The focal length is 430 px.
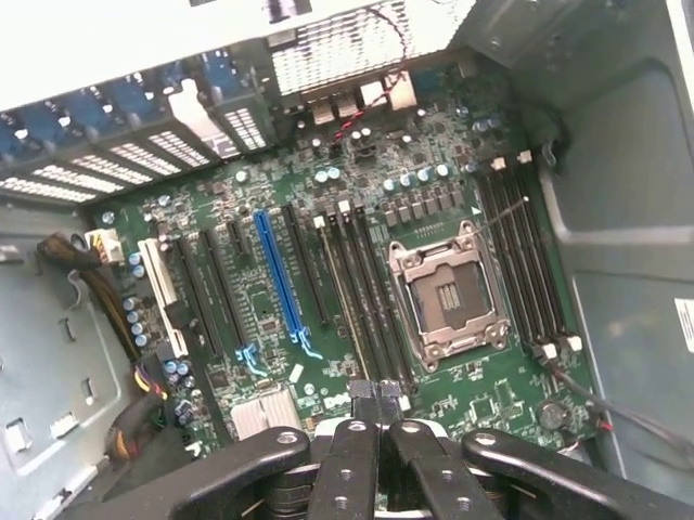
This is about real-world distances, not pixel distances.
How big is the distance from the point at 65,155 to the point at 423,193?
0.739 feet

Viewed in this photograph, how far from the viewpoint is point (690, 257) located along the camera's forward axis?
0.704 feet

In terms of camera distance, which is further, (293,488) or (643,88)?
(643,88)

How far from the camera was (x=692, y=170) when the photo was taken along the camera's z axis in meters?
0.200

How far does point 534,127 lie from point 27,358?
13.80 inches

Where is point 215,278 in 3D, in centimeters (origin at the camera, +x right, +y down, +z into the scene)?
(-9.4, 1.0, 30.6)

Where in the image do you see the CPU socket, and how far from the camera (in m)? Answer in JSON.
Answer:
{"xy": [446, 296], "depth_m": 0.322}

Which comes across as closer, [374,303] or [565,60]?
[565,60]

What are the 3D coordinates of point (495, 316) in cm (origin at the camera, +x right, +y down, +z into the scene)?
(11.3, 3.9, 32.2)

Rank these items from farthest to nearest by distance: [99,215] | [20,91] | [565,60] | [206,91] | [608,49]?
[99,215]
[565,60]
[608,49]
[206,91]
[20,91]

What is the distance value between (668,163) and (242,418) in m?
0.305

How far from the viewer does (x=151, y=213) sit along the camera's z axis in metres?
0.309

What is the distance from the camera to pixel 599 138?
0.256 meters

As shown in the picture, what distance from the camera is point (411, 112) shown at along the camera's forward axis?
0.308 m

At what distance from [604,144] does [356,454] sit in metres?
0.249

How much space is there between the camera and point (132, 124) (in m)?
0.201

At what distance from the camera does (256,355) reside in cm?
31.8

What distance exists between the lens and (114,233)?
30.5cm
